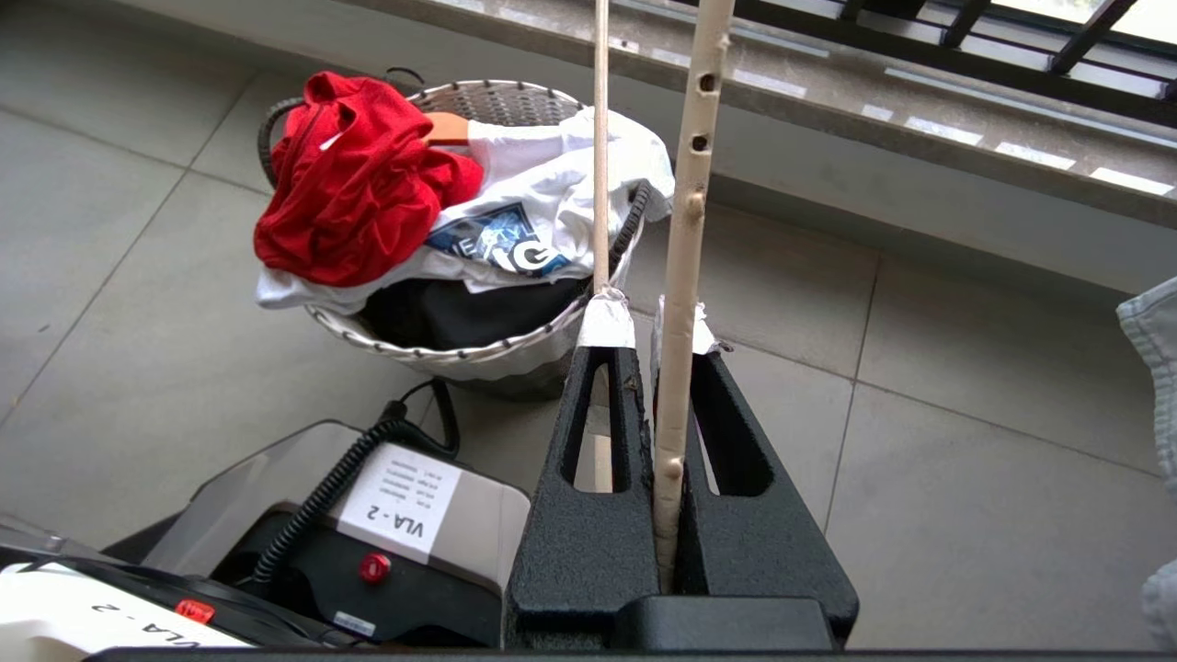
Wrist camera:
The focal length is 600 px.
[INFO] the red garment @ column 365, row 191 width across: 211 millimeters
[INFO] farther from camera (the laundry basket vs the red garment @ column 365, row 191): the laundry basket
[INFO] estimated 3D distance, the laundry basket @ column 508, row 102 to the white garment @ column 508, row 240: 199 millimeters
